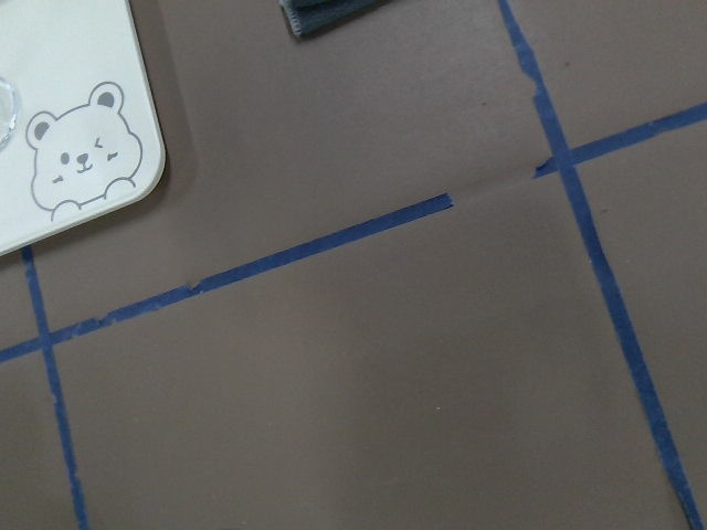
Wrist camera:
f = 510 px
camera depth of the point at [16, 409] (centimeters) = 39.7
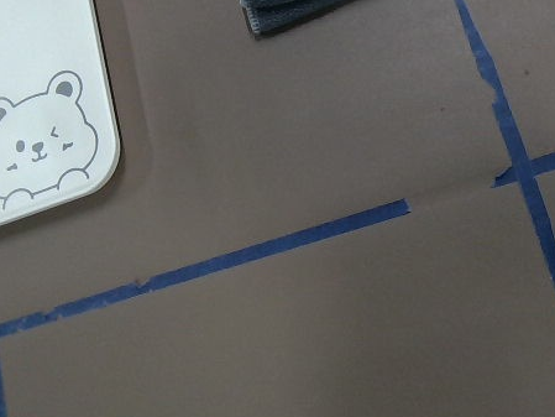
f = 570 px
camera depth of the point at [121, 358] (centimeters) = 40.9
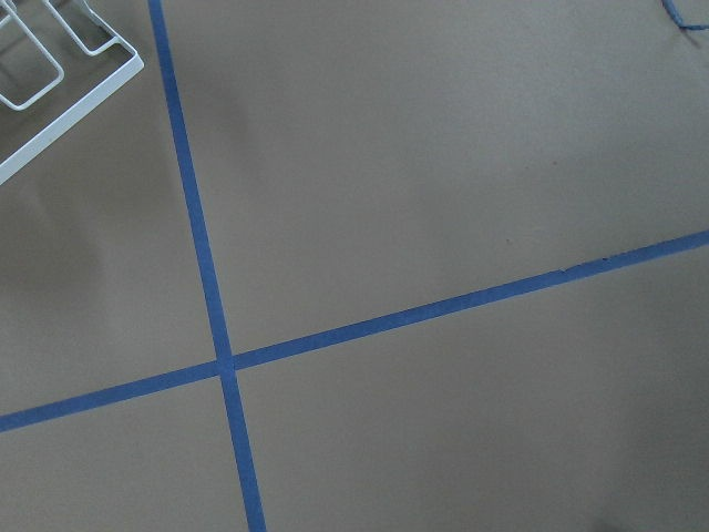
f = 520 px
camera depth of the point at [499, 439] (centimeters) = 32.1
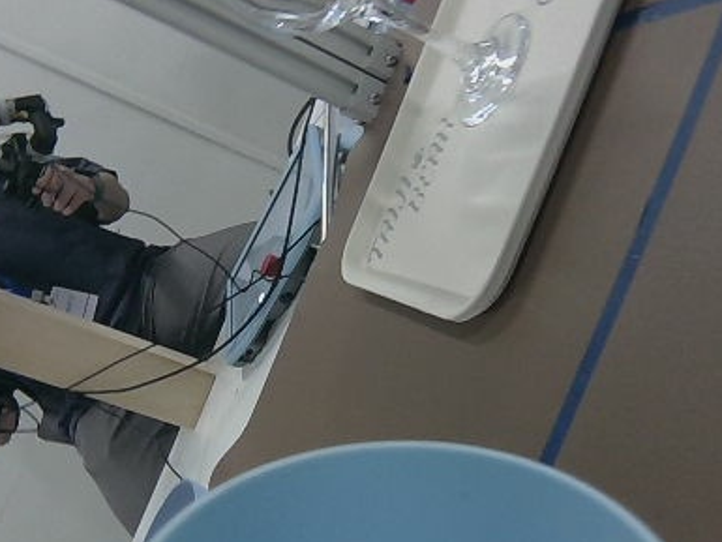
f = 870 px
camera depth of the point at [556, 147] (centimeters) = 42.0
